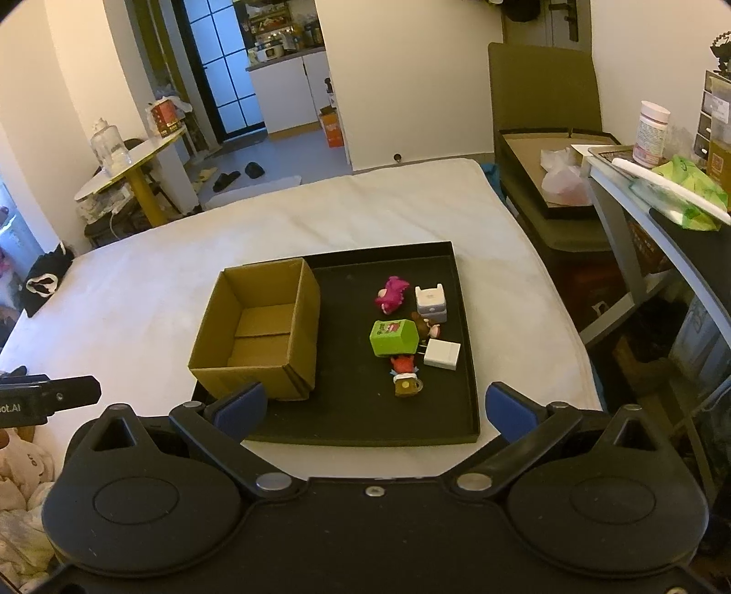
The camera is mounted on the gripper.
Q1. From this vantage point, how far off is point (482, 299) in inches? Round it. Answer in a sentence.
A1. Relative to the camera, point (482, 299) sits at a depth of 21 inches.

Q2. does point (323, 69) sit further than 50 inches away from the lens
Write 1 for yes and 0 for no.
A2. 1

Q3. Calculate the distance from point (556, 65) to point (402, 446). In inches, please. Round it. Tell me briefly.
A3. Straight-line distance, point (556, 65) to point (402, 446): 42 inches.

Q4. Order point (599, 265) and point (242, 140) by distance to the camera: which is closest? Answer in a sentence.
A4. Point (599, 265) and point (242, 140) differ in depth, and the closer of them is point (599, 265).

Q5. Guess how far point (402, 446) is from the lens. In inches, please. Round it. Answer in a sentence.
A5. Point (402, 446) sits 15 inches from the camera.

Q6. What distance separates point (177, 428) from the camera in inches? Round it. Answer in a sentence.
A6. The estimated depth of point (177, 428) from the camera is 3 inches.

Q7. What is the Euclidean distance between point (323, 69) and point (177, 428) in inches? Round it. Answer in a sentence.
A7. A straight line from point (323, 69) to point (177, 428) would be 116 inches long.

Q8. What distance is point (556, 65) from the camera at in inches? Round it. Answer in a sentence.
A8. Point (556, 65) lies at roughly 28 inches from the camera.

